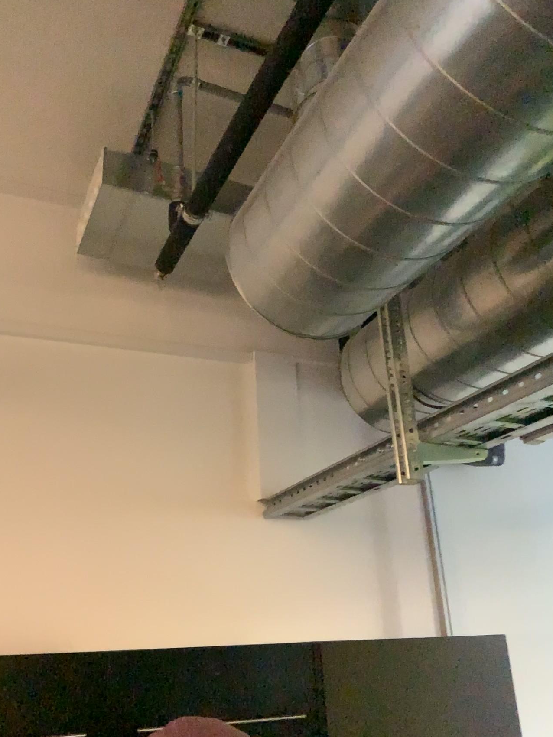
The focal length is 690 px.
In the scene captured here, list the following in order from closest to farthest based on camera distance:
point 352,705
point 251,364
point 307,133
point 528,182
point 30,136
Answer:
point 528,182 < point 307,133 < point 352,705 < point 30,136 < point 251,364

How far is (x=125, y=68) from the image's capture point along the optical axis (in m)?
2.14

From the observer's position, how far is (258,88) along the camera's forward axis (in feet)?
4.61

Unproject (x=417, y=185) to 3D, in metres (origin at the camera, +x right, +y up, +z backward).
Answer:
(0.23, 0.30, -1.13)

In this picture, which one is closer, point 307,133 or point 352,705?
point 307,133

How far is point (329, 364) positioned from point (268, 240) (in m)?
1.67

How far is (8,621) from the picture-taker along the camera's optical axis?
2.16 m

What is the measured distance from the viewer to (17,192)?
8.78 ft

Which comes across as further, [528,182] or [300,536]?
[300,536]

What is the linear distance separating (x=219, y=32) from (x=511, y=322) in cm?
119

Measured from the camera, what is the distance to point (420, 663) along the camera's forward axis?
2.06 meters

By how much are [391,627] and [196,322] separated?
144 cm

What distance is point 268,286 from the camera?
1.48 m

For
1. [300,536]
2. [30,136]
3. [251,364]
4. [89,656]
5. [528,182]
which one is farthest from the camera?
[251,364]

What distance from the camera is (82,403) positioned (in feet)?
8.35

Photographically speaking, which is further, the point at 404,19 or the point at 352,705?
the point at 352,705

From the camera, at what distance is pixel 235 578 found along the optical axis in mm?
2536

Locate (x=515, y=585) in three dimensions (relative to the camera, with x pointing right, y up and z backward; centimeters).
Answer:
(104, -94, -305)

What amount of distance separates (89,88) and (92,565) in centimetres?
157

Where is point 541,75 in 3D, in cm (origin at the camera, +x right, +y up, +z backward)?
(35, 39, -91)

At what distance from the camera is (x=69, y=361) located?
8.46ft

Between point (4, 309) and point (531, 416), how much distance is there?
185cm

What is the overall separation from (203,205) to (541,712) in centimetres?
254
